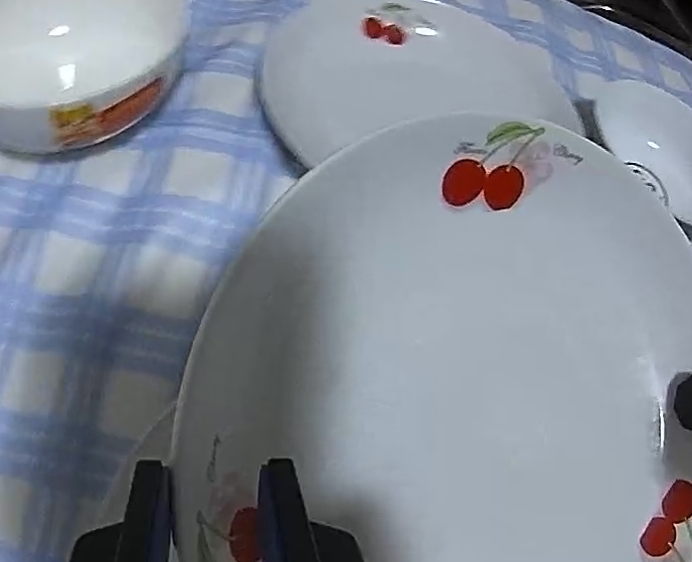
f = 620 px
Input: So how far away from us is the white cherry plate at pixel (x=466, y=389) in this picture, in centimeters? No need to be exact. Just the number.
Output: 18
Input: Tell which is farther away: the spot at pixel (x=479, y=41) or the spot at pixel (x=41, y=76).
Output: spot at pixel (x=479, y=41)
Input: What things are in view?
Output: Plates, bowls, checked cloth, gripper jaws
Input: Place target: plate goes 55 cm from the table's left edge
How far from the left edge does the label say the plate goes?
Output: 55 cm
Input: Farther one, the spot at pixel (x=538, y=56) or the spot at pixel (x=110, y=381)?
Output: spot at pixel (x=538, y=56)
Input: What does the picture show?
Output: A gripper is at the edge of a white plate with cherry designs, with other dishes around it on a blue and white checked cloth.
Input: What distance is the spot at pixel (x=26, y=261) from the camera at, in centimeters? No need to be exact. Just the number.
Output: 26
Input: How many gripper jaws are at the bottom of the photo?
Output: There are two gripper jaws.
